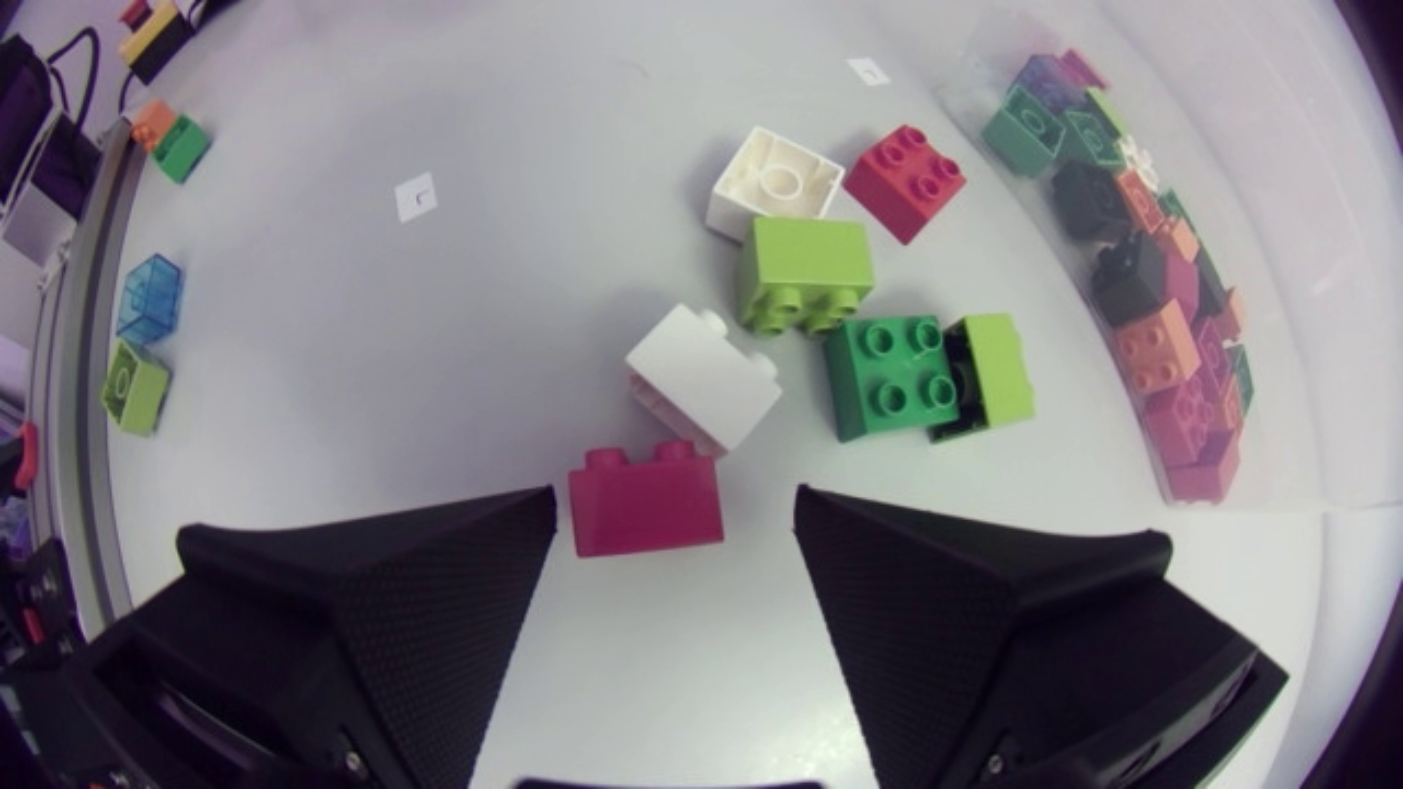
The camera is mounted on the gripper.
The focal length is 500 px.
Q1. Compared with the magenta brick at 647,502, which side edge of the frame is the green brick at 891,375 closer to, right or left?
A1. right

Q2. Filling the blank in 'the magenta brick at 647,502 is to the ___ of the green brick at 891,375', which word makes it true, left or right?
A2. left

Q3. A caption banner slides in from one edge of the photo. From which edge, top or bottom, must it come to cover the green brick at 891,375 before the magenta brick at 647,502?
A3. top

